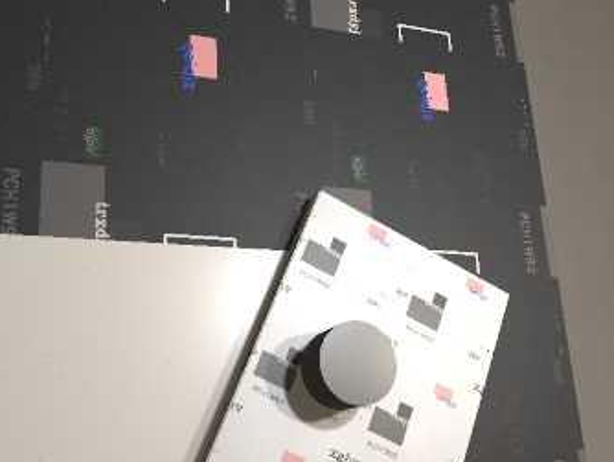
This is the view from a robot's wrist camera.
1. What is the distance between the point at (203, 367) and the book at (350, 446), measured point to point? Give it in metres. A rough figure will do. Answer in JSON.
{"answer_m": 0.11}
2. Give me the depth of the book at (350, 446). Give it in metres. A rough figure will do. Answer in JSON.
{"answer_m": 0.47}
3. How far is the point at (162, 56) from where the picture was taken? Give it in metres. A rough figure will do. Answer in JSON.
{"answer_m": 0.53}
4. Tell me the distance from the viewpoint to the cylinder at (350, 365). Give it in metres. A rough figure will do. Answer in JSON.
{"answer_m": 0.45}
